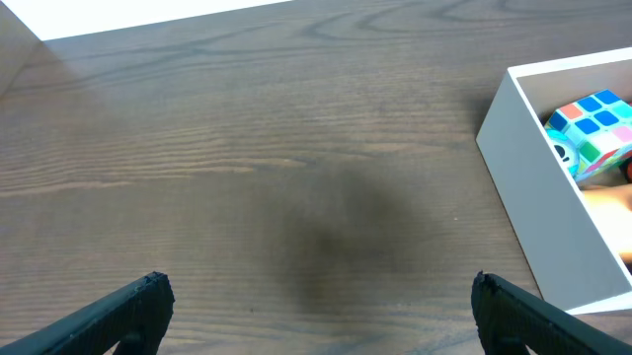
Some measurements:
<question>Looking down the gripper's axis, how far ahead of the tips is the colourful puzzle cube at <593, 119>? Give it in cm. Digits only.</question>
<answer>20.4</answer>
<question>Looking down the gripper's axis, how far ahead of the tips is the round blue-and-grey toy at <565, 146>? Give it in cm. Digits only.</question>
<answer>18.5</answer>
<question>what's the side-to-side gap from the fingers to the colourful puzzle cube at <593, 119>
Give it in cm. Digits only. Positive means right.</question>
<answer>24.4</answer>
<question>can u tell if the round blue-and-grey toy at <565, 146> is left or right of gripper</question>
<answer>right</answer>
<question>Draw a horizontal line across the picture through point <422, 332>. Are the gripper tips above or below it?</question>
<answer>above</answer>
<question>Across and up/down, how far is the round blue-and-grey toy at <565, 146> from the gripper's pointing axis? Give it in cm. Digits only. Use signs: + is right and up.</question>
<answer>21.1, -2.3</answer>
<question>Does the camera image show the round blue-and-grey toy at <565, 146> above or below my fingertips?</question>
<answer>above</answer>
